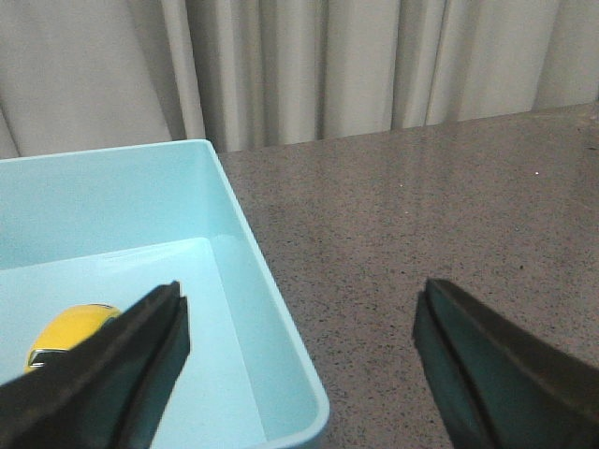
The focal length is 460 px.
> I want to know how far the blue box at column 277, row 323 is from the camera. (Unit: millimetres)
213 millimetres
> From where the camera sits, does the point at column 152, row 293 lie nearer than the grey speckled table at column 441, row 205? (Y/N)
Y
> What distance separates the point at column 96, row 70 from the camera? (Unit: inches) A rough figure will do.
22 inches
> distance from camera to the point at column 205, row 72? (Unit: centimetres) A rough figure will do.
65 centimetres
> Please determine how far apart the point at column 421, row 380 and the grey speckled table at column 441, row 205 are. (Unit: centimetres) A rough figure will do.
26 centimetres
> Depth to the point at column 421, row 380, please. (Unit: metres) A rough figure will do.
0.30 metres
